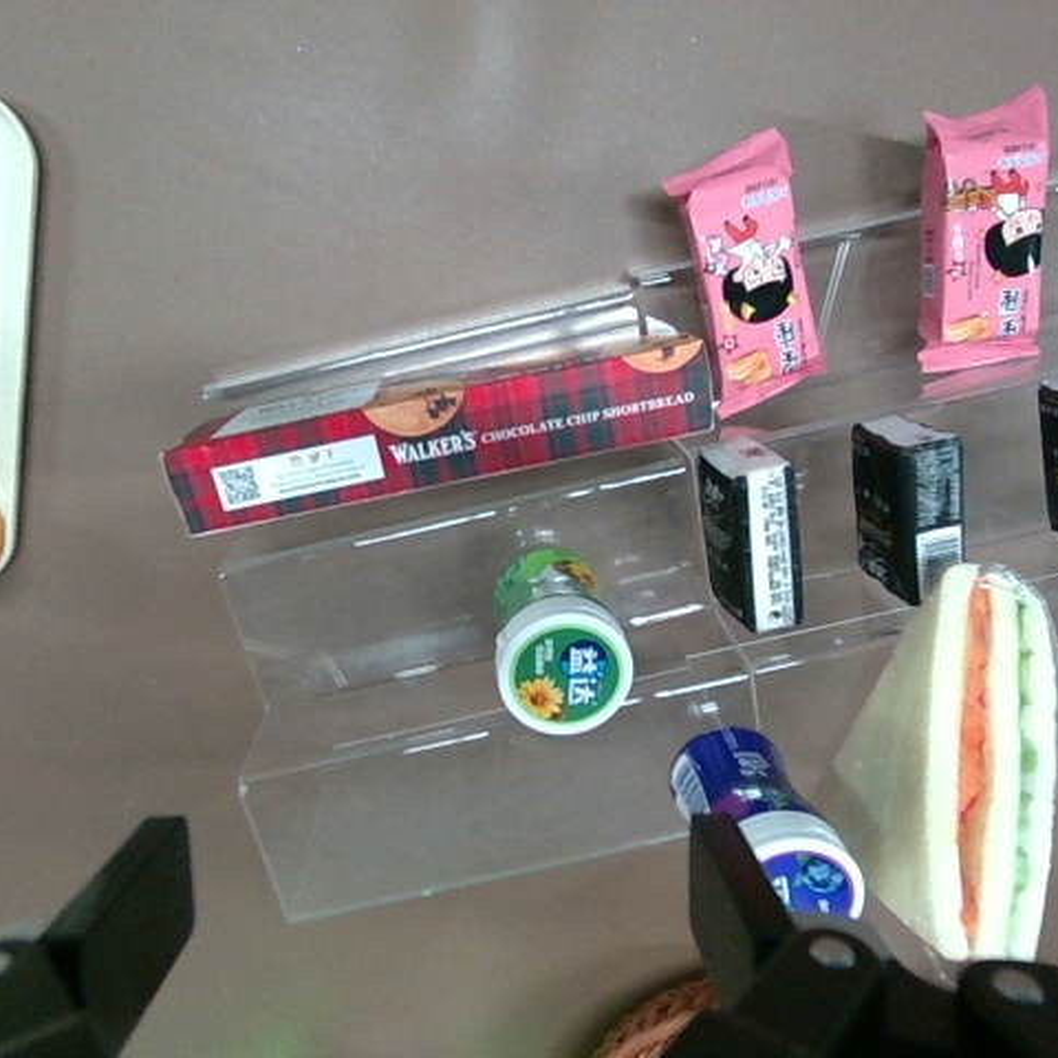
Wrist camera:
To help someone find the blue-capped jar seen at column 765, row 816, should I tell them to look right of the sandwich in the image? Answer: No.
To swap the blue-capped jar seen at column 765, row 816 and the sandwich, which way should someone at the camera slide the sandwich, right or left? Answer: Left.
